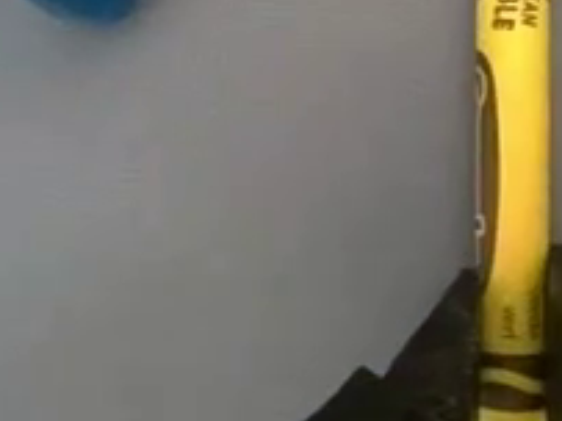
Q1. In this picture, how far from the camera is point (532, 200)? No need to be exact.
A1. 0.10 meters

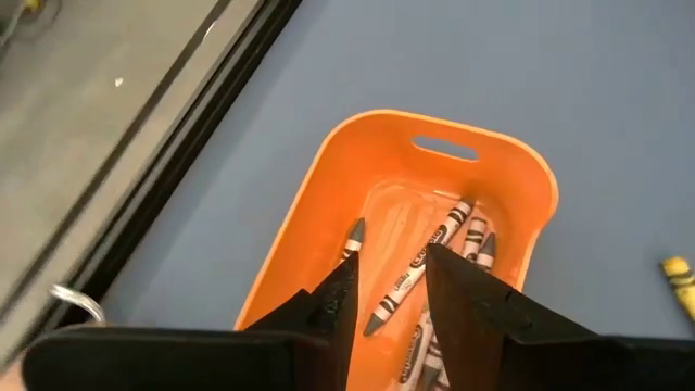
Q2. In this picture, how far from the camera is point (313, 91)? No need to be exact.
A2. 0.26 meters

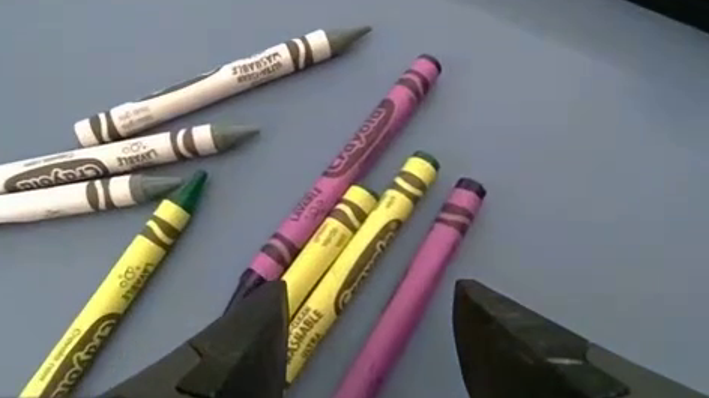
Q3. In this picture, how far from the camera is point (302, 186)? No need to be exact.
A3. 0.13 meters

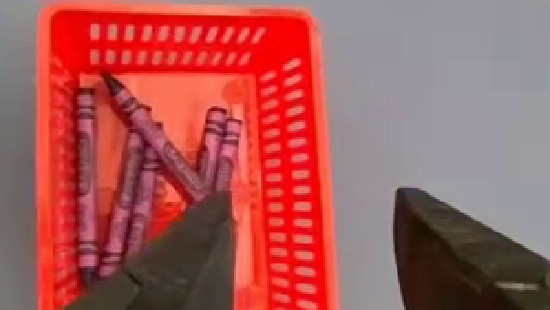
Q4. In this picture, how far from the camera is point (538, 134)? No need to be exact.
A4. 0.35 meters

